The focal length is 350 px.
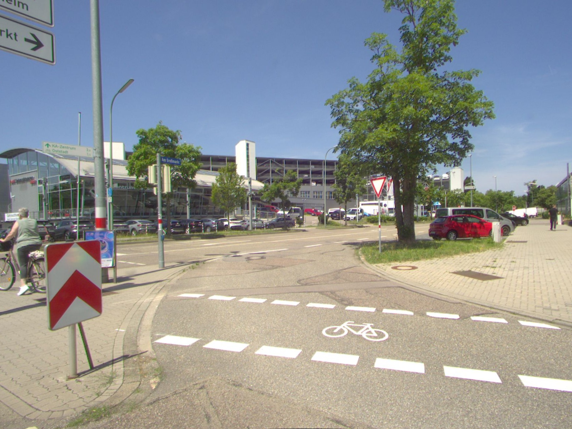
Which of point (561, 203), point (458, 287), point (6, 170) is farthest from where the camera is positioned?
point (561, 203)

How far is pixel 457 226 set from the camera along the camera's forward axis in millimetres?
18743

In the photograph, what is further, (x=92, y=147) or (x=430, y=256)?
(x=430, y=256)

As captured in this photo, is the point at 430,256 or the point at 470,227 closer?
the point at 430,256

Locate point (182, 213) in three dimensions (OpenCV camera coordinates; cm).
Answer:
(-1510, -10, 5261)

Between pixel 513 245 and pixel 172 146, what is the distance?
22120 mm

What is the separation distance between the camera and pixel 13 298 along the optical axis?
7.20 m

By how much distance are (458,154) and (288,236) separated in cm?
1584

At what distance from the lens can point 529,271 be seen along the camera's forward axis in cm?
878

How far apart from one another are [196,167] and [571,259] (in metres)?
21.2

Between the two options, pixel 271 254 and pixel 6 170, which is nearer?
pixel 271 254

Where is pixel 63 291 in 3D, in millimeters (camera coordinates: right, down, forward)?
(-4801, 1600, 7891)

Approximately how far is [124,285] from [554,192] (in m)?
90.2

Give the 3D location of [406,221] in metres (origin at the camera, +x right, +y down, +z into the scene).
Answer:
(5.30, 0.28, 15.11)

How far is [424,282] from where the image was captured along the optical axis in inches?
325

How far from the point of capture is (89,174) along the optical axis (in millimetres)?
42384

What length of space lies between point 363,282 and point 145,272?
6.23 metres

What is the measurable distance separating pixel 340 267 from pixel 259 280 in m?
3.17

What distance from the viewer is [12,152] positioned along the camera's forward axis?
54.6 metres

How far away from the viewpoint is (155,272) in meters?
10.2

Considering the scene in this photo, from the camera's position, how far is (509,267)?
31.5 ft

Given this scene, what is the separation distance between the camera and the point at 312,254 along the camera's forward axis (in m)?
15.0

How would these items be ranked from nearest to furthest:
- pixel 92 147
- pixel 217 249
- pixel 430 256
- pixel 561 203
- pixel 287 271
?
pixel 92 147
pixel 287 271
pixel 430 256
pixel 217 249
pixel 561 203
